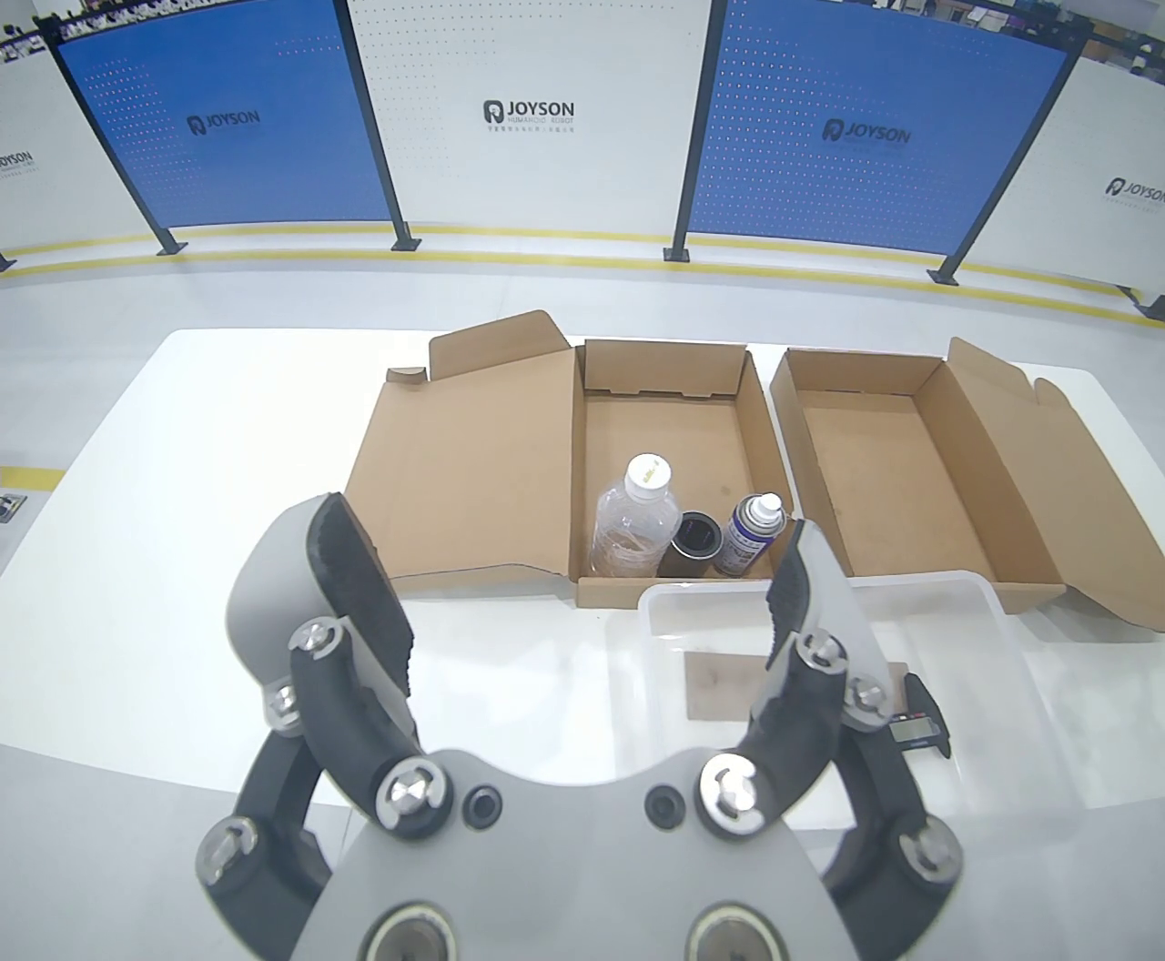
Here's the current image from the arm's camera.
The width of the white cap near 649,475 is 3.1cm.
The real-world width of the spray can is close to 4.1cm.
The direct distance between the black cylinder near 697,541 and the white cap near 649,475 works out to 14.3cm.
